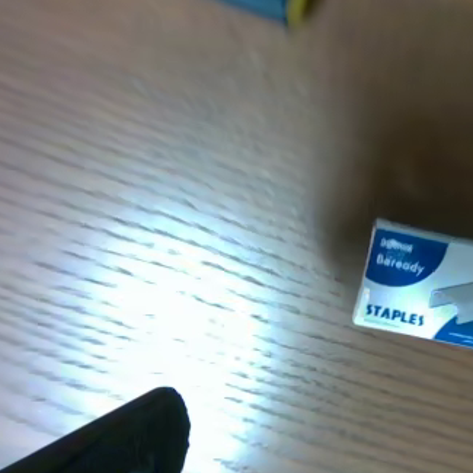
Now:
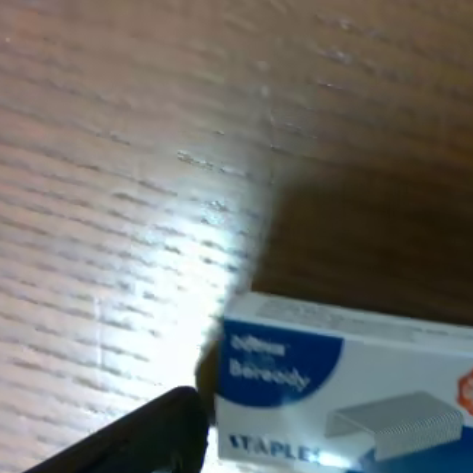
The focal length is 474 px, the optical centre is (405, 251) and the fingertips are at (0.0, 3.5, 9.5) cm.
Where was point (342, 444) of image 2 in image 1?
[438, 312]
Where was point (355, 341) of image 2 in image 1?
[455, 246]
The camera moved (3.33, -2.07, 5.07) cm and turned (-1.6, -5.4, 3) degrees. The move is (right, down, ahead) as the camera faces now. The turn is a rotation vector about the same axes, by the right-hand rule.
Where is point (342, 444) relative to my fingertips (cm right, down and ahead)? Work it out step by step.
Match in image 1: (438, 312)
Lens distortion: small
Corrected for the turn = (438, 312) rotated by (1.6, 5.4, -3) degrees = (486, 296)
Parallax in y = 296 - 444 = -148 px
Pixels from centre = 296 - 251 = 45 px
Depth = (focal length × move down - pixels from centre × move ahead) / parallax = (474 × (-2.07) - 45 × 5.07) / (-148) = (-981.18 - 228.15) / (-148) = -1209.33 / (-148) = 8.2 cm
Right of the camera = (x - centre x) × depth / focal length = (342 - 405) × 8.2 / 474 = -1.1 cm
Down from the camera = (y - centre y) × depth / focal length = (444 - 251) × 8.2 / 474 = 3.3 cm
Offset = (right, down, depth) - fingertips = (-1.1, 3.3, 8.2) - (0.0, 3.5, 9.5) = (-1.1, -0.2, -1.3) cm
If I closed now, would that point be between the fingertips? yes
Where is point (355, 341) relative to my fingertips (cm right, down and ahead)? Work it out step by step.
Match in image 1: (455, 246)
Lens distortion: small
Corrected for the turn = (455, 246) rotated by (1.6, 5.4, -3) degrees = (500, 229)
Parallax in x = 500 - 355 = 145 px
Pixels from centre = 500 - 405 = 95 px
Depth = (focal length × move right - pixels from centre × move ahead) / parallax = (474 × 3.33 - 95 × 5.07) / 145 = (1578.42 - 481.65) / 145 = 1096.77 / 145 = 7.6 cm
Right of the camera = (x - centre x) × depth / focal length = (355 - 405) × 7.6 / 474 = -0.8 cm
Down from the camera = (y - centre y) × depth / focal length = (341 - 251) × 7.6 / 474 = 1.4 cm
Offset = (right, down, depth) - fingertips = (-0.8, 1.4, 7.6) - (0.0, 3.5, 9.5) = (-0.8, -2.1, -1.9) cm
If I closed now, would that point be between the fingertips? no
